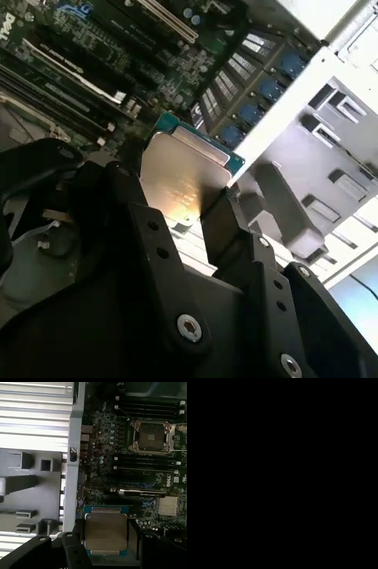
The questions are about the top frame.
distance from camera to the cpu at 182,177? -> 14.4 cm
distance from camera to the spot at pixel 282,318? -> 8.0 cm
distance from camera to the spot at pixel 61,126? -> 34.0 cm
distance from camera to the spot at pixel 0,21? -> 28.5 cm
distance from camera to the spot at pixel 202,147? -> 13.9 cm
